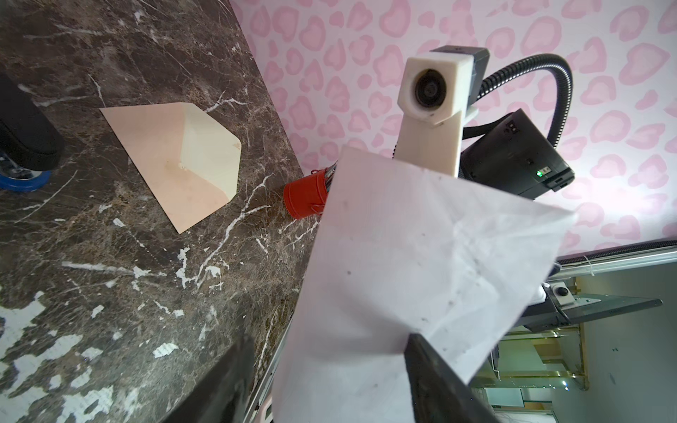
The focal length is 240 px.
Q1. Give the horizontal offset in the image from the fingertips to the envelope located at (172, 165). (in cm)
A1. 21.8 cm to the left or so.

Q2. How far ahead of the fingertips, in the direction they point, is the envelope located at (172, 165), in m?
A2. Around 0.269 m forward.

